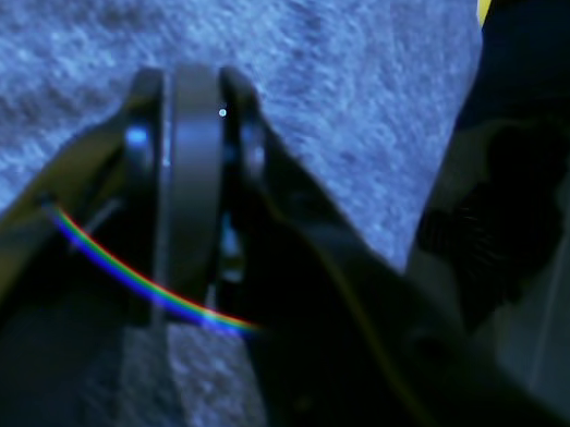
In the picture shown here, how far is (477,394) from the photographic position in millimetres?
62

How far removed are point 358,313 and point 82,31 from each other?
0.10m

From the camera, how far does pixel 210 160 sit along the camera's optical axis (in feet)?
0.31

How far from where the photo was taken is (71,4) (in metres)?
0.13

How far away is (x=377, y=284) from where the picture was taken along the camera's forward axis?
7.4 cm

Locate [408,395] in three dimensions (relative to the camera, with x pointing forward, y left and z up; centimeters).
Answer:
(6.1, -1.1, -1.7)

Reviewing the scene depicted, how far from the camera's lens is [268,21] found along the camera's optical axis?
180mm

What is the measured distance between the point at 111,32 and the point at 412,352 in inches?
4.27

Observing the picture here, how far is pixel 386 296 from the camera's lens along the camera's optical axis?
2.86 inches

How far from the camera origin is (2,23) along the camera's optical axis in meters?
0.12

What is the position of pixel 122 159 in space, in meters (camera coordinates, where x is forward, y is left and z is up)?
(0.090, 0.026, 0.008)

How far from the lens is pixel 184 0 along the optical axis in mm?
155
